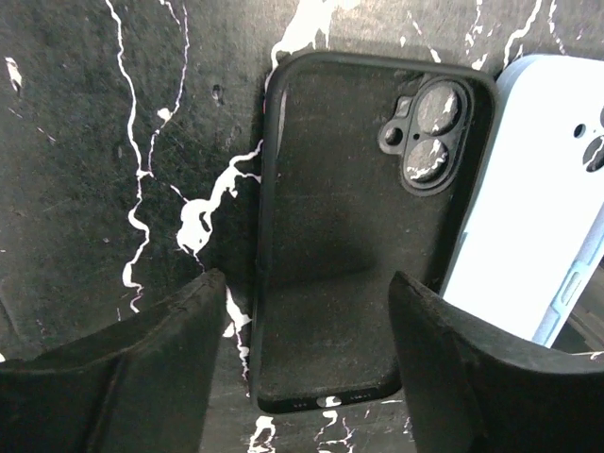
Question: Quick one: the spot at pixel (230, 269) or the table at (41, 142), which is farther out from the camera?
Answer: The spot at pixel (230, 269) is further.

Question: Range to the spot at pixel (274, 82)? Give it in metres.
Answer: Looks like 0.119m.

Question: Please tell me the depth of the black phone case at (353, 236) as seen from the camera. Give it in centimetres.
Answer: 15.2cm or so.

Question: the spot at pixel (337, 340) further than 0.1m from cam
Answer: yes

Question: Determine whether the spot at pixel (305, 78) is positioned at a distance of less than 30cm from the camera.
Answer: yes

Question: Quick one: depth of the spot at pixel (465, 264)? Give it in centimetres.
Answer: 17.0cm, roughly.

